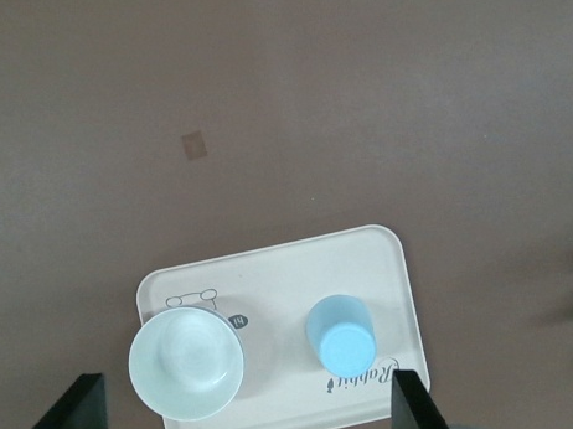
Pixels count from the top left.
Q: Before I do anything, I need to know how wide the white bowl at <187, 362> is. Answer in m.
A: 0.118 meters
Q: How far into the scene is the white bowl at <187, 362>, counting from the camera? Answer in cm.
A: 53.3 centimeters
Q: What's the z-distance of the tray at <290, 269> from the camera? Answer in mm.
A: 547 millimeters
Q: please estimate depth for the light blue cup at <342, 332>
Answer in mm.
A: 462 millimeters
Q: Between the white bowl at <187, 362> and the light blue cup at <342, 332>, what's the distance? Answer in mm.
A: 185 millimeters
